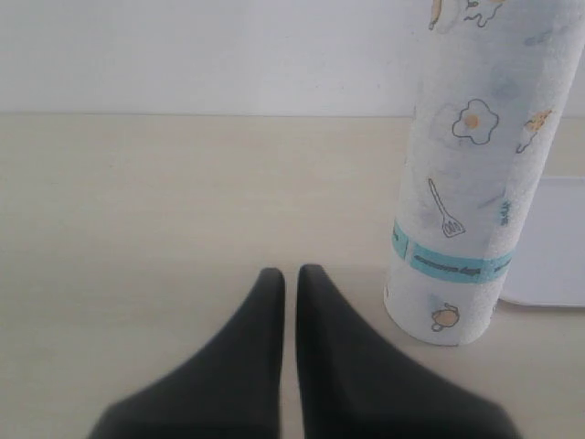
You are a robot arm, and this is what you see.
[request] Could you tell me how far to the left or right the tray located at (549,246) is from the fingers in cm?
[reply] Right: 23.7 cm.
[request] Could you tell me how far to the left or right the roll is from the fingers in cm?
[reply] Right: 10.0 cm.
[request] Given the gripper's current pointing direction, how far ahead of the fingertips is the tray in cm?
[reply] 27.7 cm.
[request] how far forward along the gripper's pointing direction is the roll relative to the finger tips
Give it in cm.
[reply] 14.7 cm.
